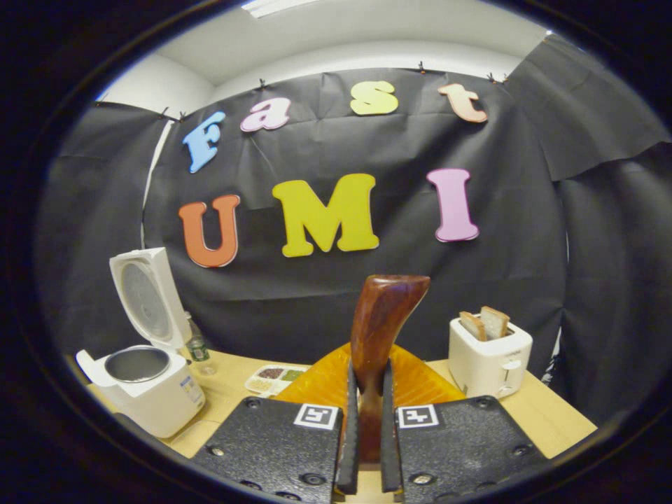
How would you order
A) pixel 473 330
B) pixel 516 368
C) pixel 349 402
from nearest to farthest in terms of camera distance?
pixel 349 402 < pixel 516 368 < pixel 473 330

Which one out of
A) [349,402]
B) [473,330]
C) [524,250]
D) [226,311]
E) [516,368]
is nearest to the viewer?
[349,402]

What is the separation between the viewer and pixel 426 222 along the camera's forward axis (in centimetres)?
72.7

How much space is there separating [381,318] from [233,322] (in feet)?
2.981

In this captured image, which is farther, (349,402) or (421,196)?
(421,196)

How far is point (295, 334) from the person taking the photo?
813 millimetres

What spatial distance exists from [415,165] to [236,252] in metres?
0.759

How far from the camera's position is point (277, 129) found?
0.794 m

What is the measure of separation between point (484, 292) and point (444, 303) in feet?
0.525

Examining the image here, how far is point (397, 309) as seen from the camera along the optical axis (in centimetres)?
8.9

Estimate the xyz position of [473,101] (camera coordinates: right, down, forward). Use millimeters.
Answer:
(580, -790, 644)

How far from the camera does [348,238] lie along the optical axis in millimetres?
782

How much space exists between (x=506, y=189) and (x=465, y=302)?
20.33 inches

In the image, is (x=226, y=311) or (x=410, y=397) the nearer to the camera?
(x=410, y=397)

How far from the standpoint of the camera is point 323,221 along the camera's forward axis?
2.589 feet

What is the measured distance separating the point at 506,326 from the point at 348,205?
0.641 metres

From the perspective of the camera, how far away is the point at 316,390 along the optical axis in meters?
0.083

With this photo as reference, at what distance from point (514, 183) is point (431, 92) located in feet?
1.910

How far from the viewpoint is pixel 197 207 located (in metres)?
0.805

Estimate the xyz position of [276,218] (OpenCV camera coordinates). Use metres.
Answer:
(-0.223, -0.138, 0.800)

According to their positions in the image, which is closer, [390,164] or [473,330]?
[473,330]

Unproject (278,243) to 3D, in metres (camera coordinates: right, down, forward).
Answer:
(-0.216, -0.037, 0.814)

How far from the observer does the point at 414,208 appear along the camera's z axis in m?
0.736
